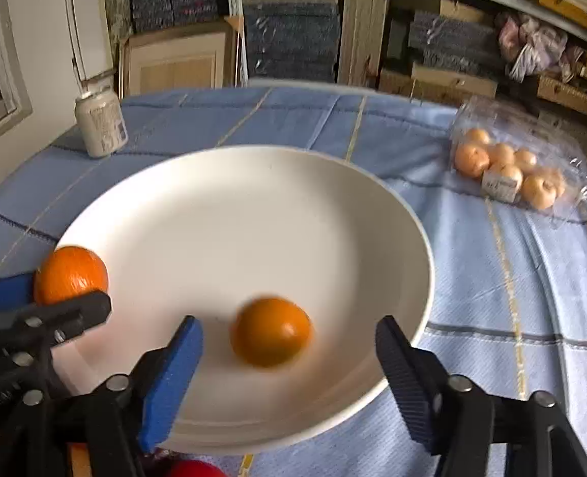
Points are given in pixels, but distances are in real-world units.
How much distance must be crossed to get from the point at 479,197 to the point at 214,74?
1.155 meters

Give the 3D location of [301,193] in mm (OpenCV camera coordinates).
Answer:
(7, -38, 265)

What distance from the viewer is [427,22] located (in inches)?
33.83

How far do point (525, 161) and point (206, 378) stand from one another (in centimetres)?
37.5

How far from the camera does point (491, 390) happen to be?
14.5 cm

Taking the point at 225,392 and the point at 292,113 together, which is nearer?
the point at 225,392

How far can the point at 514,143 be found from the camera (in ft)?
0.922

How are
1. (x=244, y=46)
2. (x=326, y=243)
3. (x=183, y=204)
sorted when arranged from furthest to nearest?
(x=244, y=46) → (x=183, y=204) → (x=326, y=243)

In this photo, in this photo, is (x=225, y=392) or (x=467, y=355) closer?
(x=225, y=392)

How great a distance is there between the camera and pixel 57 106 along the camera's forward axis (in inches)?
38.92

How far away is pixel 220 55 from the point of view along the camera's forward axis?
106.5 centimetres

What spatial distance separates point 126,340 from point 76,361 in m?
0.042

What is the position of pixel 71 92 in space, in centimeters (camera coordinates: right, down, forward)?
(-99.9, -66.5, 103.5)

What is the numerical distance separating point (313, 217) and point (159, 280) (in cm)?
12.7

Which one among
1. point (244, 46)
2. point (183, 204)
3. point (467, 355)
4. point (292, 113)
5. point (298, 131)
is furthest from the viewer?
point (244, 46)

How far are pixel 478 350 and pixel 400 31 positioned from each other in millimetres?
1256

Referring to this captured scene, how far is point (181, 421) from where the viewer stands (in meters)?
0.122

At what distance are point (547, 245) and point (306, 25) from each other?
3.816 feet

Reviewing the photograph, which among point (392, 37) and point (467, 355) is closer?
point (467, 355)

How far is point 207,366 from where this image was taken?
0.160m

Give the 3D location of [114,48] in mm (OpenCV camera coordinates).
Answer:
(-871, -941, 1137)

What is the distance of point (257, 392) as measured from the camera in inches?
5.70

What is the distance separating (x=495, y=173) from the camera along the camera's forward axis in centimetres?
27.0
